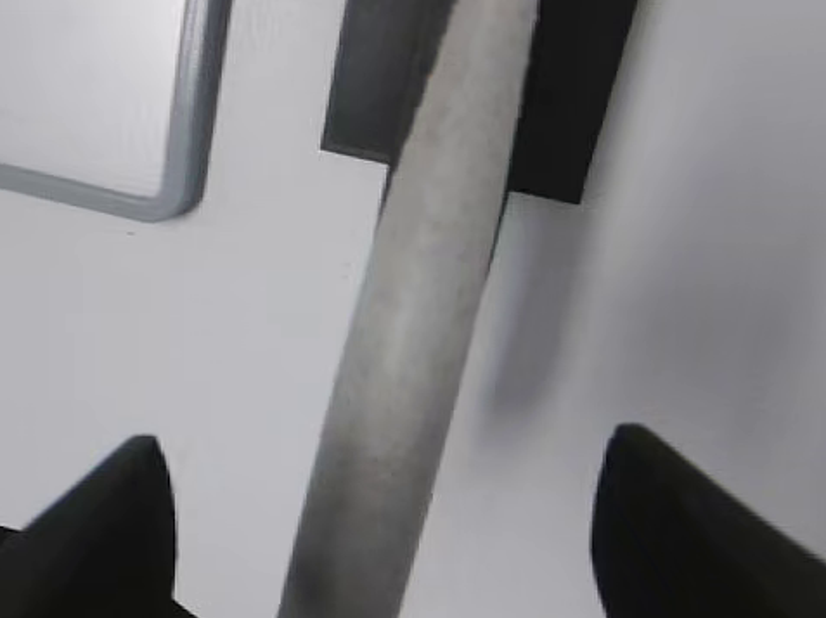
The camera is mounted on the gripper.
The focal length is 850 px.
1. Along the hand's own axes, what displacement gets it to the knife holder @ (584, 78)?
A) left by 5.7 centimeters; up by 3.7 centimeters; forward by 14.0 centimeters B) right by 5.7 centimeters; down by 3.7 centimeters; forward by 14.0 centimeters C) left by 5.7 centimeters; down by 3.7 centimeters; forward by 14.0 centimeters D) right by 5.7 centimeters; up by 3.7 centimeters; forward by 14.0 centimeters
D
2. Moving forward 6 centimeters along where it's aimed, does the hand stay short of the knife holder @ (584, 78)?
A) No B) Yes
B
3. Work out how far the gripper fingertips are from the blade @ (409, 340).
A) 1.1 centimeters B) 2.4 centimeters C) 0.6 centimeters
B
